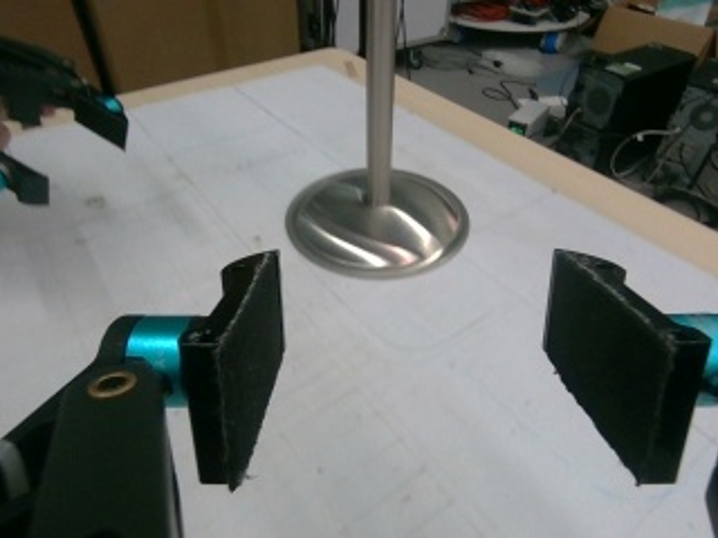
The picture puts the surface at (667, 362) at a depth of 6.6 cm.
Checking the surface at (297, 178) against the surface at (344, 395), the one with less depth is the surface at (344, 395).
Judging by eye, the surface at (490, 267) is 35.4 cm from the camera.
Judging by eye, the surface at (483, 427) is 25.8 cm from the camera.
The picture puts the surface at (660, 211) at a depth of 43.8 cm.
